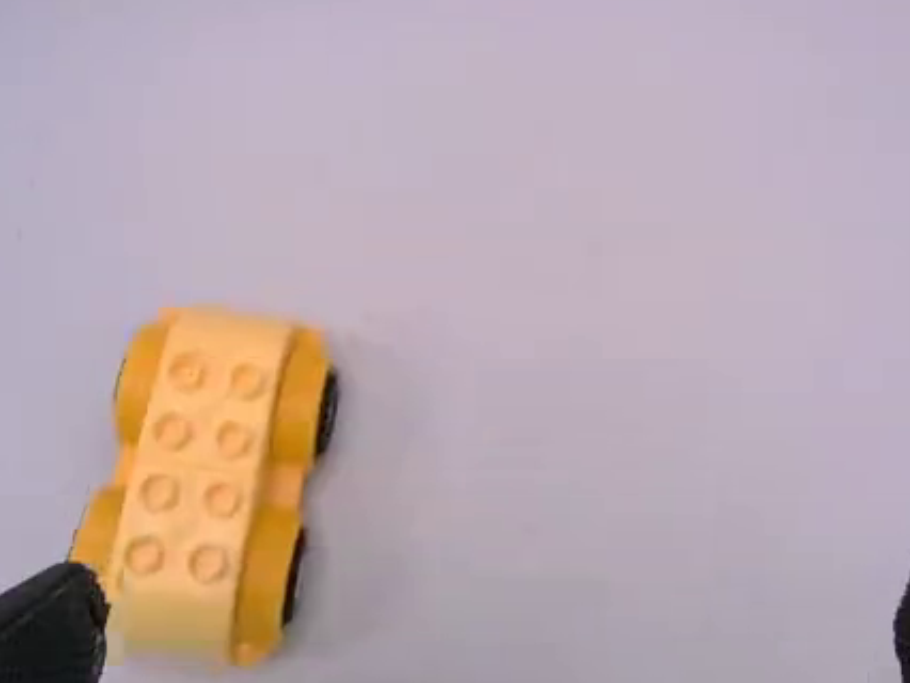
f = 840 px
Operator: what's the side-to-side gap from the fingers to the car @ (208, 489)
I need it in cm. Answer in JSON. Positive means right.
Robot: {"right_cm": -7.7}
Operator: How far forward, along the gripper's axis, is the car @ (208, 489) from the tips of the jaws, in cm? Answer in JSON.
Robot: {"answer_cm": 10.1}
